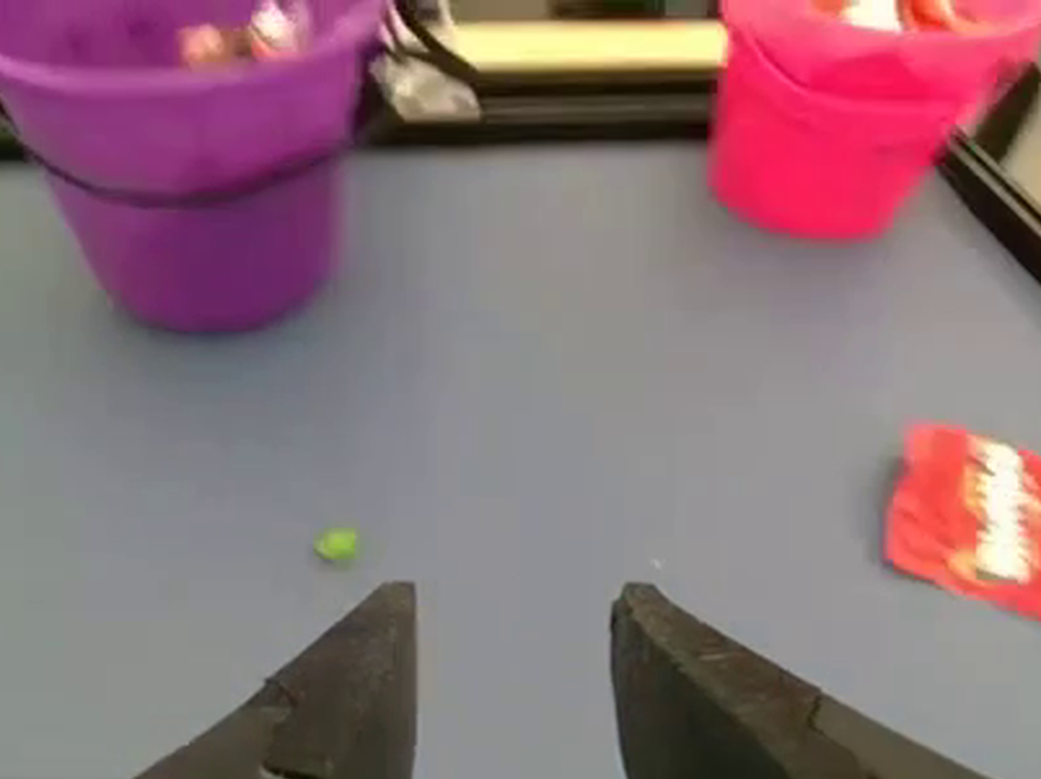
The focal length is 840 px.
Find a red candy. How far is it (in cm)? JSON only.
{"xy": [993, 516], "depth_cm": 32.2}
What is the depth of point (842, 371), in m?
0.391
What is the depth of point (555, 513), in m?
0.330
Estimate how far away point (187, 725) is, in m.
0.267
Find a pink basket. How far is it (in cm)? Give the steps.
Position in the image: (827, 156)
Opposite edges: (716, 121), (919, 183)
Size in the image = sqrt((919 - 716)^2 + (183 - 121)^2) = 212 px
True size ≈ 11.2 cm
Distance = focal length * true size / size in the image = 840 * 11.2 / 212 = 44.4 cm
